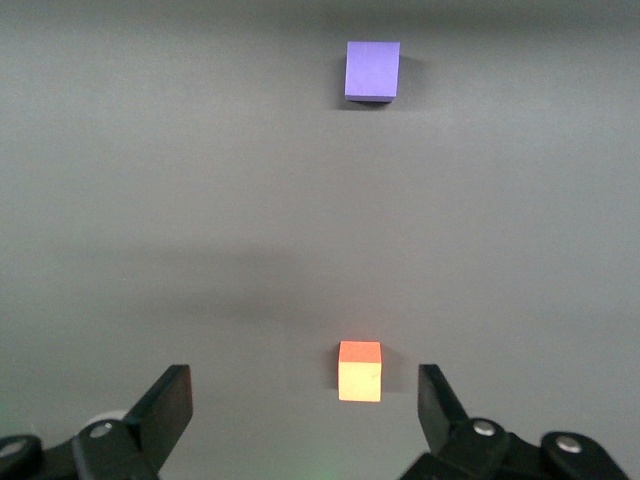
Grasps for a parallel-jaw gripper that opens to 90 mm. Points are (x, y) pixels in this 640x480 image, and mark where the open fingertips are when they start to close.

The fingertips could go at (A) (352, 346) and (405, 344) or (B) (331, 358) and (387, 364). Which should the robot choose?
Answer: B

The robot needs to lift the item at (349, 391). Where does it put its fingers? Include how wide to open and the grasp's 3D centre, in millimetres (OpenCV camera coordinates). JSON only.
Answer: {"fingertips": [[334, 368], [386, 370]], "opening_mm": 78, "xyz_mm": [56, 193, 583]}

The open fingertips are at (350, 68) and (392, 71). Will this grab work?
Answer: No

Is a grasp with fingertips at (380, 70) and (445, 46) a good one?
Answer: No

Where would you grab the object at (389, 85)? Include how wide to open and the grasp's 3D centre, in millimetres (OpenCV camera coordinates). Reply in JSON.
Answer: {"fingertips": [[338, 73], [404, 75]], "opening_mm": 82, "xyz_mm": [61, -209, 484]}

